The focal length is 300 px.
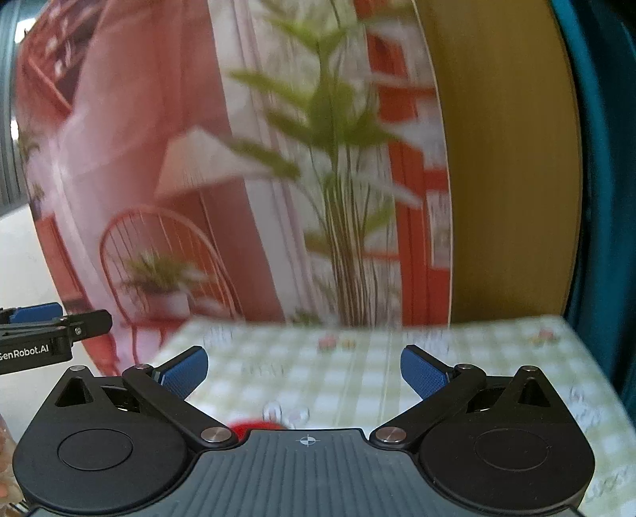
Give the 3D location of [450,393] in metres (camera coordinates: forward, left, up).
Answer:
(0.071, -0.041, -0.032)

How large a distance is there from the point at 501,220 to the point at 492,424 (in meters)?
0.565

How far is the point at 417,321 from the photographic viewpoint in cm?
61.4

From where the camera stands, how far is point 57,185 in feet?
2.043

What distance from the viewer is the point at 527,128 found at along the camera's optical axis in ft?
1.278

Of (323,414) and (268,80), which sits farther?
(268,80)

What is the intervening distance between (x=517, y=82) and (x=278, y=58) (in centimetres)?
45.7

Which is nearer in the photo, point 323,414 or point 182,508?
point 182,508

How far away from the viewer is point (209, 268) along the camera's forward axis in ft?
2.259

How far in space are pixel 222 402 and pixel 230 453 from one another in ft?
1.560

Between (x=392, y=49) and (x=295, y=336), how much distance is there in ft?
1.989

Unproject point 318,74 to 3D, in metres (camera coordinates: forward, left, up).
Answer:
(0.438, -0.024, 0.359)

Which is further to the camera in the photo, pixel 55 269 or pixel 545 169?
pixel 55 269

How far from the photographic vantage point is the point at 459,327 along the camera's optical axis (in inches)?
22.08

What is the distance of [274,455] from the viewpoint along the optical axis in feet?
0.167

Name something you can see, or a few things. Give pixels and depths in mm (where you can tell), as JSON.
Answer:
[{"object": "tablecloth", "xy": [477, 346], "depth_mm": 485}, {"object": "printed backdrop", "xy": [167, 222], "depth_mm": 634}, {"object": "red bowl", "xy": [242, 429]}]

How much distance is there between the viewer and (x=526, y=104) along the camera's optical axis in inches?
14.58

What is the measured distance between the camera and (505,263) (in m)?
0.509
